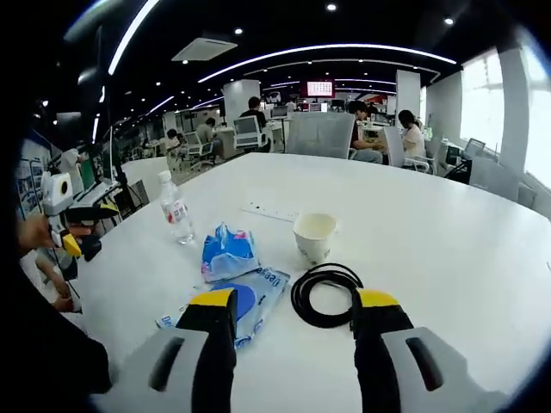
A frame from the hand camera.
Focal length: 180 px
**Question:** If this image were mirrored left-to-right, would the paper cup at pixel [314, 230] then be to the left or right of the blue tissue pack at pixel [222, 264]?
1. right 2. left
**Answer:** 2

**Question:** If a pointer landed on the blue tissue pack at pixel [222, 264] when it was meant for the paper cup at pixel [314, 230], which direction would correct it, left or right?
1. right 2. left
**Answer:** 1

